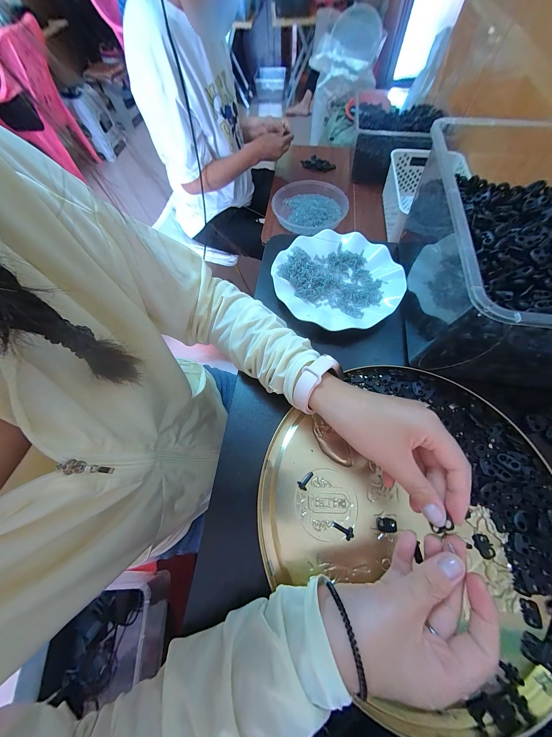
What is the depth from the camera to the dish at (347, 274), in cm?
35.1
